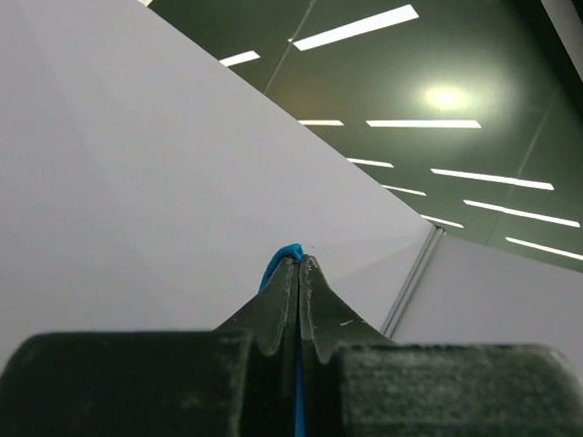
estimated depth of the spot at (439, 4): 246.3 centimeters
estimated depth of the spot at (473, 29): 263.4 centimeters
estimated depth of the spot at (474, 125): 285.5 centimeters
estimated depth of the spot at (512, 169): 316.5 centimeters
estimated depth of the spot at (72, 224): 69.2 centimeters
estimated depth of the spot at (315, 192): 92.9 centimeters
